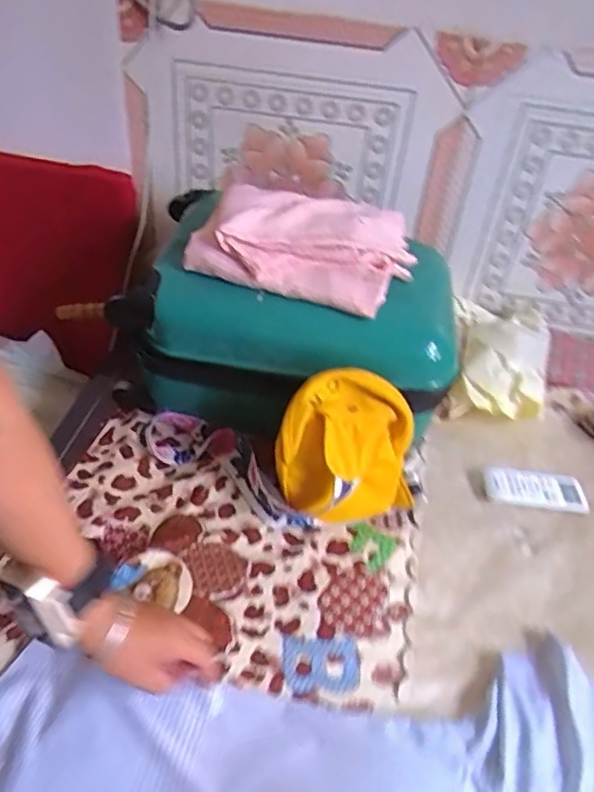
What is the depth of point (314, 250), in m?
0.71
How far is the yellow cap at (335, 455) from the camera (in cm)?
67.6
